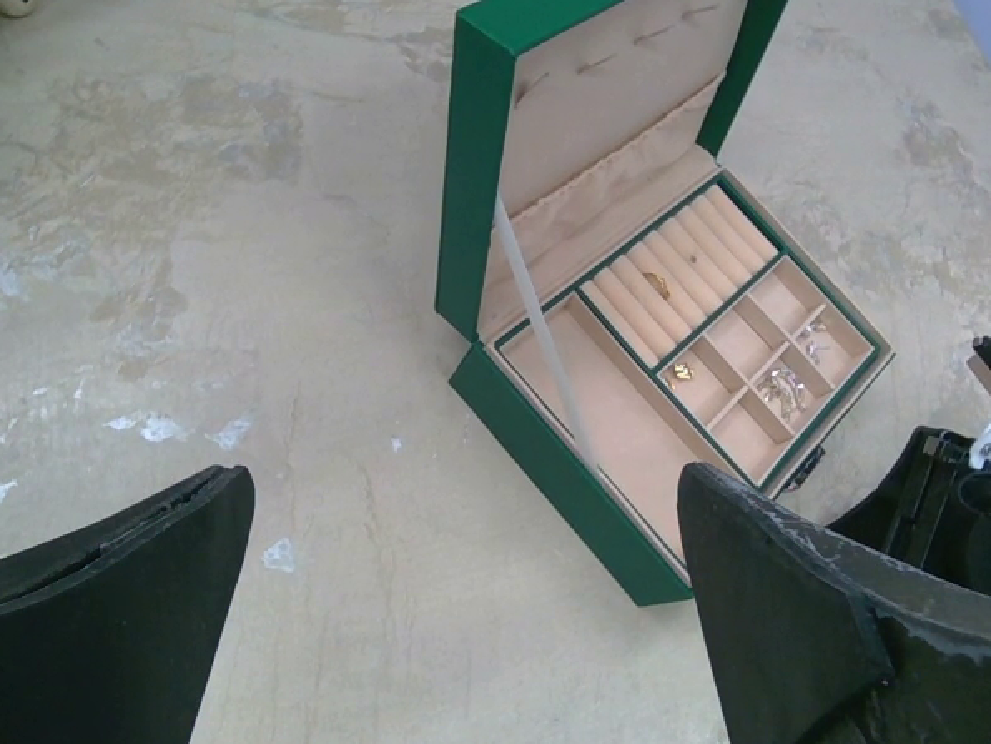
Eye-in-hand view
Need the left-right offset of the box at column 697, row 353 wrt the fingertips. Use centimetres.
Right 12.7 cm.
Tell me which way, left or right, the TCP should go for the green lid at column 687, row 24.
Right.
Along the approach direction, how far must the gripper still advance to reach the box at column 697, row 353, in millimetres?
About 212 mm.
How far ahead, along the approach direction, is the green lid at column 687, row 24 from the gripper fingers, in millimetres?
About 284 mm.
